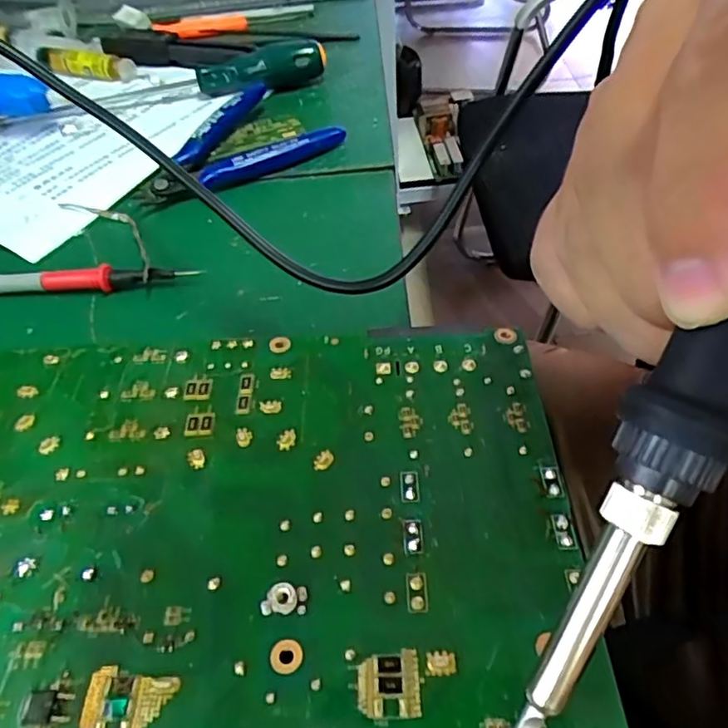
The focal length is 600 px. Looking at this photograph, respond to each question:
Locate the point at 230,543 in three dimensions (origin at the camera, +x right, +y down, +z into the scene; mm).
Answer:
(-36, 49, 161)

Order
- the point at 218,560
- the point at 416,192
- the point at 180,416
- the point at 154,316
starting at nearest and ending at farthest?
1. the point at 218,560
2. the point at 180,416
3. the point at 154,316
4. the point at 416,192

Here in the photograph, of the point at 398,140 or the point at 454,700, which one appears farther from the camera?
the point at 398,140

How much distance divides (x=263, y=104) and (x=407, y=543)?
1.094 ft

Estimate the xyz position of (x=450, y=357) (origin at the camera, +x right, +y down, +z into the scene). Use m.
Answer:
(0.029, -0.002, 0.201)

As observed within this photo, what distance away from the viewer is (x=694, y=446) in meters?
0.11

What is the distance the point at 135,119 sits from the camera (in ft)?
1.34

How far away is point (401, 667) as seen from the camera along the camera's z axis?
138 millimetres

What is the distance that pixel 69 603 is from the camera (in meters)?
0.15

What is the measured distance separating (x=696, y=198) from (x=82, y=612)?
16.3 cm

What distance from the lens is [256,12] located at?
0.50m

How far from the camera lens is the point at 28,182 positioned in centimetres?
35.4

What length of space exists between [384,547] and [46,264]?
0.797 feet

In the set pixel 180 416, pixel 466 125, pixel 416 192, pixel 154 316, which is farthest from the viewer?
pixel 416 192

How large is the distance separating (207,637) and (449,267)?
4.445ft

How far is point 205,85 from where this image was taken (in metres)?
0.41

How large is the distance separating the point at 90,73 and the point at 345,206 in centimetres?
26.7

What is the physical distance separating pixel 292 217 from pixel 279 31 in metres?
0.24

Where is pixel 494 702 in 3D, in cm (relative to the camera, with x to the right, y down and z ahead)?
(2.9, 7.5, 13.2)

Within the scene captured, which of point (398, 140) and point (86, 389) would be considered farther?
point (398, 140)

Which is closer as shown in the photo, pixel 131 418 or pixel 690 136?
pixel 690 136

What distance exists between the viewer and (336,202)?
327 mm

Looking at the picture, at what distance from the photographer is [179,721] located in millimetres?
133
